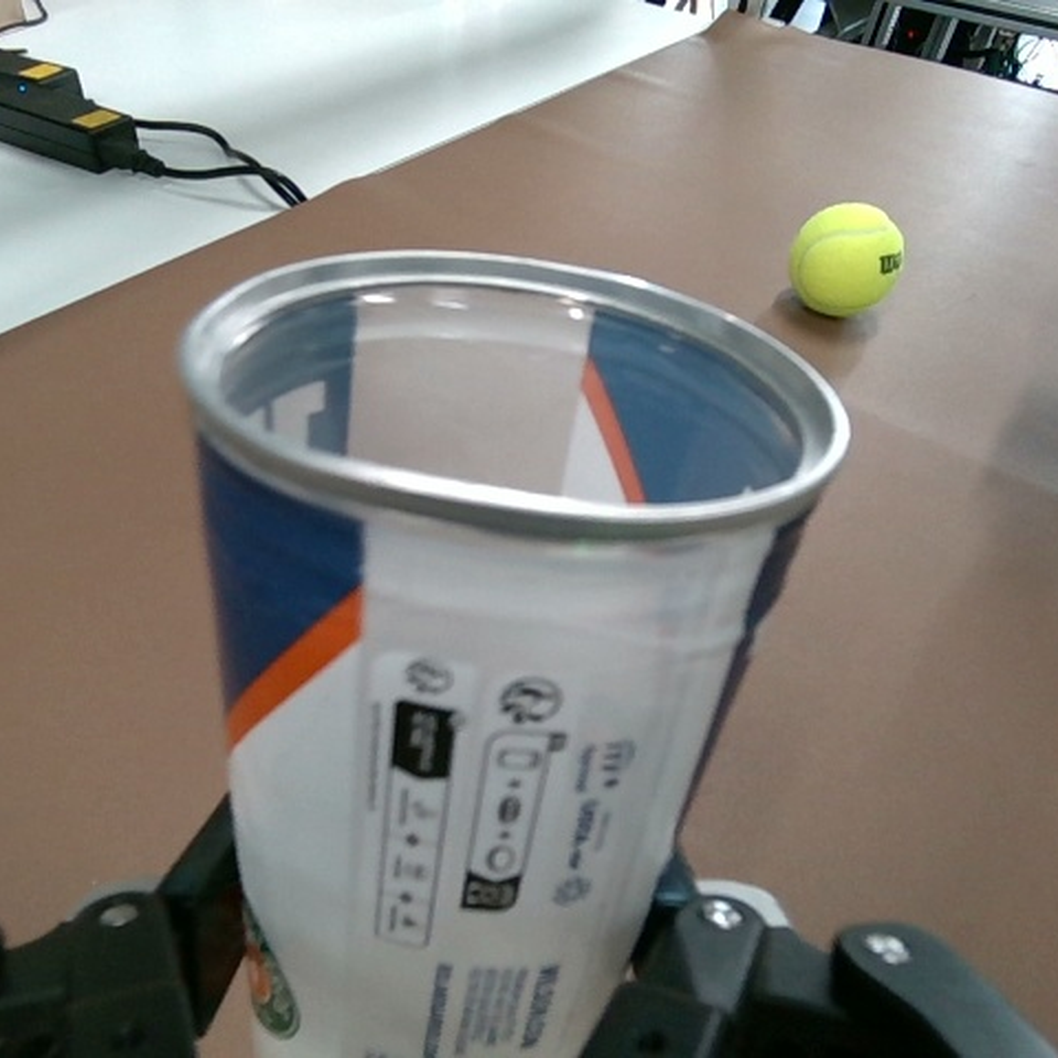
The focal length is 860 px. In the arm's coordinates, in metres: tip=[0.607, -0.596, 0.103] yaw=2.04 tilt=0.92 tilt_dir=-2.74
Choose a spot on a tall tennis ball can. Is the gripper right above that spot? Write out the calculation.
Tall tennis ball can: pixel (490, 664)
Where the gripper would land: (429, 1039)
Offset right in the picture ~ 0.002 m
Offset up in the picture ~ -0.025 m, after correcting for the viewing angle (in raw pixels, the point is above the landing spot)
Picture right, in the arm's axes = (cos(yaw), sin(yaw)) = (cos(2.04), sin(2.04)) = (-0.452, 0.892)
Picture up, in the arm's axes = (-sin(yaw), cos(yaw)) = (-0.892, -0.452)
Move = offset right * picture right + offset up * picture up = 0.002 * (-0.452, 0.892) + (-0.025) * (-0.892, -0.452) = (0.021, 0.013) m
New position = tip + move = (0.607, -0.596) + (0.021, 0.013) = (0.628, -0.583) m
Length of the move = sqrt(0.021**2 + 0.013**2) = 0.025 m
Lined up (within 0.02 m)? 0.025 >= 0.02, so no
